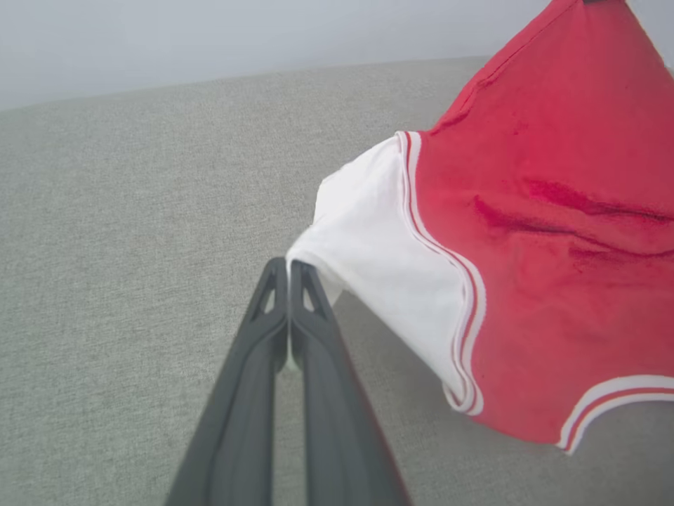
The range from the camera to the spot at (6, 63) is 422 mm.
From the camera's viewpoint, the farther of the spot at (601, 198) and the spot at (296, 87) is the spot at (296, 87).
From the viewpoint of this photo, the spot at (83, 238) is 241 mm away.
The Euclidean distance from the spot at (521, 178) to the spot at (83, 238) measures 349 mm.
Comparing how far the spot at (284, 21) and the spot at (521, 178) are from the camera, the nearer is the spot at (521, 178).
